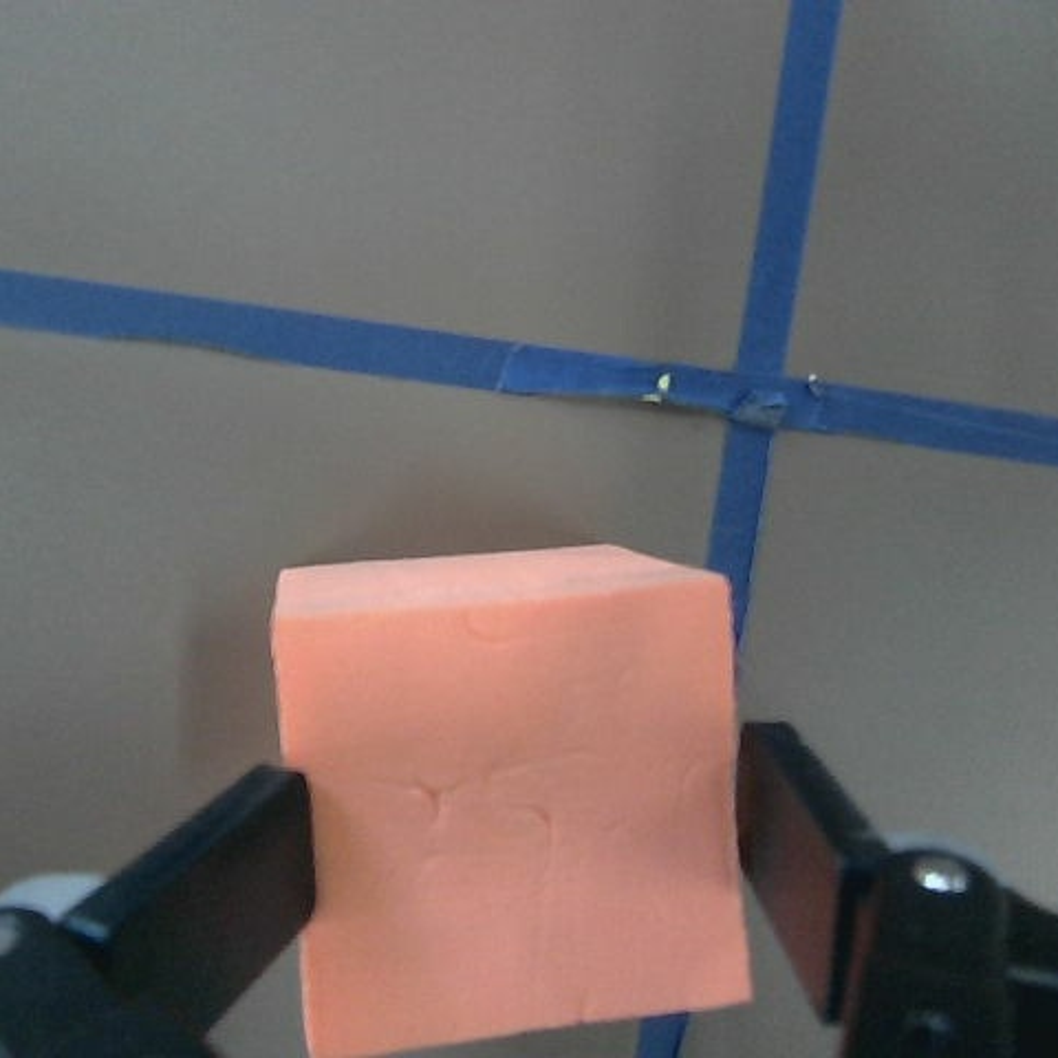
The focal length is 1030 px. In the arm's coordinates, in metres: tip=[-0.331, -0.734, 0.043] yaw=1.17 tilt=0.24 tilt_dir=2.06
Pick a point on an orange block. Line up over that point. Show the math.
Orange block: pixel (510, 794)
Going straight down, the gripper lands at: (513, 775)
Offset right in the picture ≈ -0.004 m
Offset up in the picture ≈ 0.002 m
Picture right, in the arm's axes = (cos(yaw), sin(yaw)) = (cos(1.17), sin(1.17)) = (0.390, 0.921)
Picture up, in the arm's axes = (-sin(yaw), cos(yaw)) = (-0.921, 0.390)
Move = offset right · picture right + offset up · picture up = -0.004 · (0.390, 0.921) + 0.002 · (-0.921, 0.390) = (-0.003, -0.003) m
New position = tip + move = (-0.331, -0.734) + (-0.003, -0.003) = (-0.334, -0.737) m
Length of the move = √((-0.003)² + (-0.003)²) = 0.004 m
Lined up to begin with (within 0.02 m)? 0.004 < 0.02, so yes
